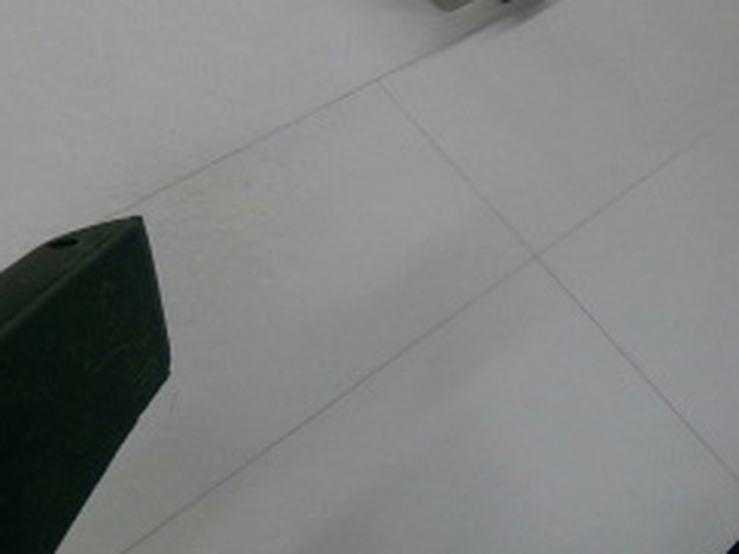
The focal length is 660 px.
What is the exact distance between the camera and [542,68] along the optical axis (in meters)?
0.26

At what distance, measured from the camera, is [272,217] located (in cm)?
22.7

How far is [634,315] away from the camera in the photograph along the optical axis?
0.711 ft

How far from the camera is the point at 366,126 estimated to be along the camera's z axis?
0.25 meters

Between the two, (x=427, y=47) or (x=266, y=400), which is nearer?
(x=266, y=400)

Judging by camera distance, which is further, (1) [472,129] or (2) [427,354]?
(1) [472,129]

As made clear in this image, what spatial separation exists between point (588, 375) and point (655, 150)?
0.329 ft

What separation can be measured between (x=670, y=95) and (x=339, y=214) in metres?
0.15

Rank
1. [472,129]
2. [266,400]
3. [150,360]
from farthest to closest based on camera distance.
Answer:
[472,129], [266,400], [150,360]

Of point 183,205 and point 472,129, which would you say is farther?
point 472,129

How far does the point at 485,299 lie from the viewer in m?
0.22

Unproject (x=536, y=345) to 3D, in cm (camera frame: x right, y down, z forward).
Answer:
(5.5, 2.2, 21.0)

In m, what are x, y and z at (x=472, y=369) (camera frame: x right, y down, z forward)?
(0.033, 0.029, 0.206)

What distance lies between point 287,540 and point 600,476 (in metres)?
0.09

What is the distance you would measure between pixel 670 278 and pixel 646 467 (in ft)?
0.23

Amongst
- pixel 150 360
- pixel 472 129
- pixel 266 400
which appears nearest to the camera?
pixel 150 360

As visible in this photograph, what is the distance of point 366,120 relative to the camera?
24.7 cm

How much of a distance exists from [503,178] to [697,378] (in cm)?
9.7

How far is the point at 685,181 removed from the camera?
0.24 meters

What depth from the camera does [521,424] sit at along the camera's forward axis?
198mm

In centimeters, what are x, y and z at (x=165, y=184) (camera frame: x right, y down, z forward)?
(-6.7, -3.1, 23.0)

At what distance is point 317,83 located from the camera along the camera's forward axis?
0.25 m
